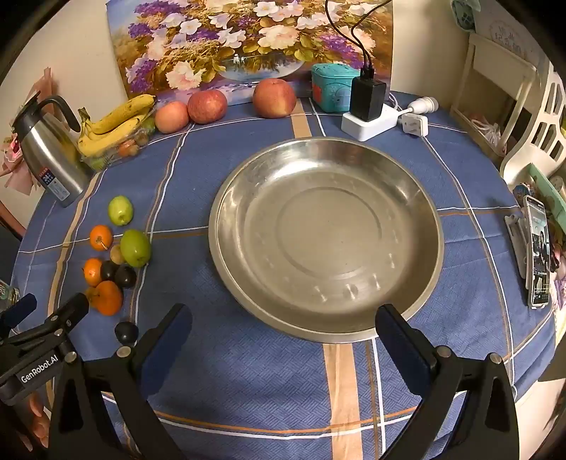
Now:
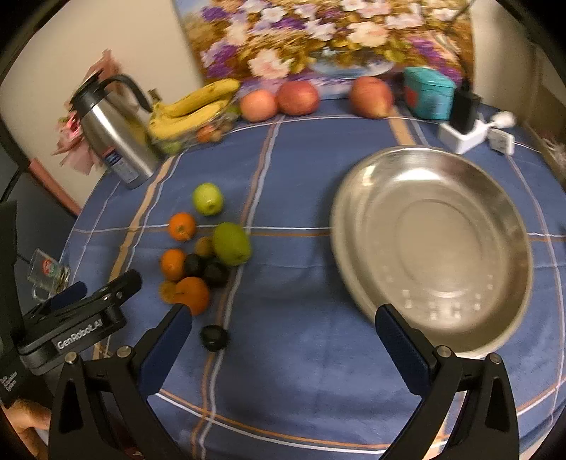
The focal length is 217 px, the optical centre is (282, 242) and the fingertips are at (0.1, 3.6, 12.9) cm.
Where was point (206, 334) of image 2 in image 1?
[118, 330]
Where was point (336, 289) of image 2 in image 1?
[220, 281]
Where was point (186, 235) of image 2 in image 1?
[103, 245]
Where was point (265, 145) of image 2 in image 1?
[173, 155]
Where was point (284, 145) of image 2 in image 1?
[189, 153]
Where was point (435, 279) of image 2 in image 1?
[324, 263]
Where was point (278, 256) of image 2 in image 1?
[174, 255]
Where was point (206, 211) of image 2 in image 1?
[119, 221]
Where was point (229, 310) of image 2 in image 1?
[137, 307]
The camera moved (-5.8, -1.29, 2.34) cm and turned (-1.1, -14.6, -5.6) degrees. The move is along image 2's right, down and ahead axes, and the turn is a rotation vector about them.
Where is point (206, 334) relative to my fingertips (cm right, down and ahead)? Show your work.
Same point in image 1: (118, 330)
Lens distortion: too large to triangulate
Depth by eye ≈ 17.7 cm
Right of the camera ≈ -6.9 cm
Down from the camera ≈ 8.3 cm
Offset = (right, down, depth) − fingertips = (-6.9, 8.3, 17.7) − (0.1, 3.6, 12.9) = (-7.0, 4.7, 4.8) cm
Between the fingers? no
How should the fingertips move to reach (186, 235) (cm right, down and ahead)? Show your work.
Same point in image 1: (103, 245)
Lens distortion: too large to triangulate
Depth by eye ≈ 24.7 cm
Right of the camera ≈ -11.6 cm
Down from the camera ≈ -0.9 cm
Offset = (right, down, depth) − fingertips = (-11.6, -0.9, 24.7) − (0.1, 3.6, 12.9) = (-11.7, -4.5, 11.8) cm
Between the fingers? no
